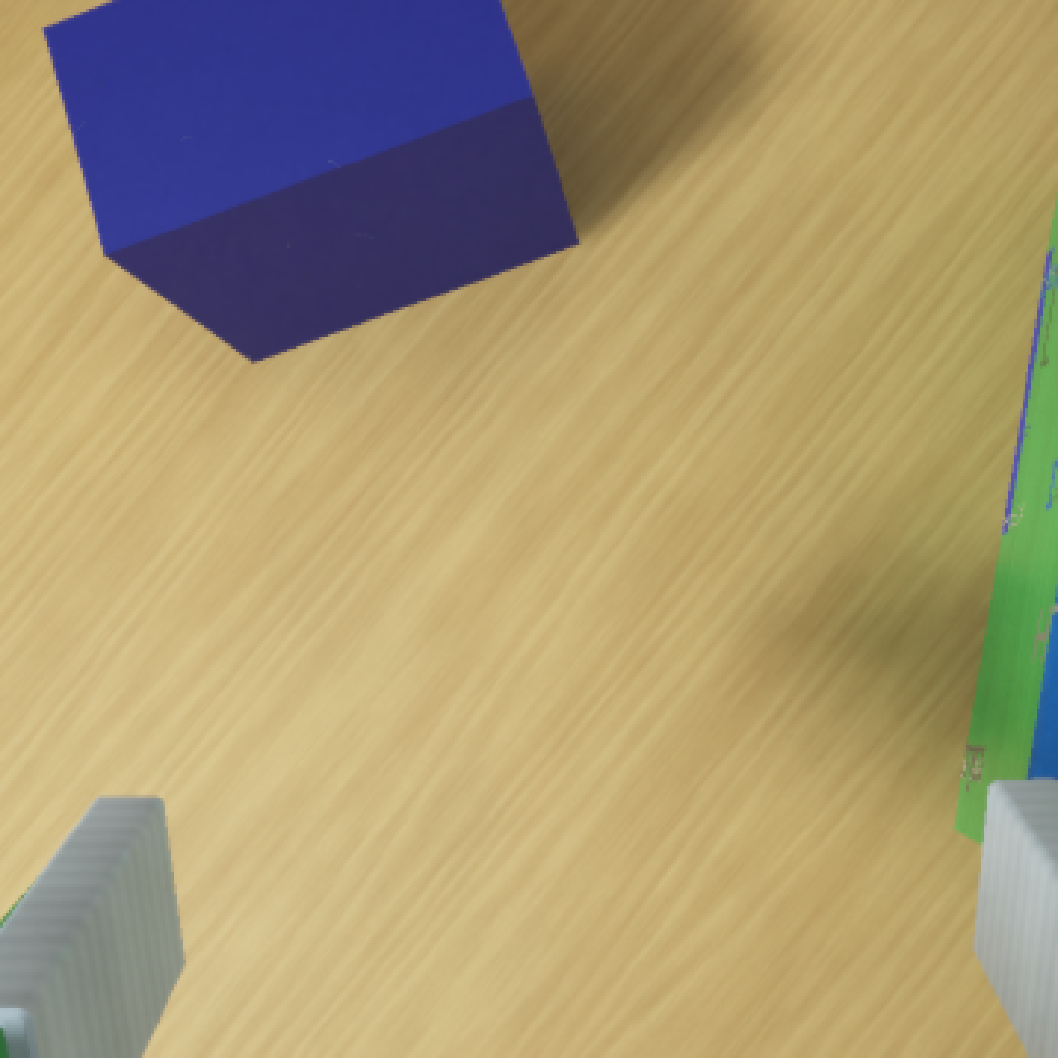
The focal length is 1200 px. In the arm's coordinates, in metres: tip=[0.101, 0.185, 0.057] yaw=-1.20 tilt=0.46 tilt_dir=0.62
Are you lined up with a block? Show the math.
Block: at (308, 155)
Going straight down, the gripper lands at: (643, 795)
Gap right in the image ≈ -0.050 m
Gap up in the image ≈ 0.111 m
Image right, in the arm's axes = (cos(yaw), sin(yaw)) = (cos(-1.20), sin(-1.20)) = (0.362, -0.932)
Image up, in the arm's axes = (-sin(yaw), cos(yaw)) = (0.932, 0.362)
Move = gap right × image right + gap up × image up = -0.050 × (0.362, -0.932) + 0.111 × (0.932, 0.362) = (0.085, 0.087) m
New position = tip + move = (0.101, 0.185) + (0.085, 0.087) = (0.186, 0.272) m
Length of the move = √(0.085² + 0.087²) = 0.122 m
Lined up (within 0.02 m)? 0.122 ≥ 0.02, so no
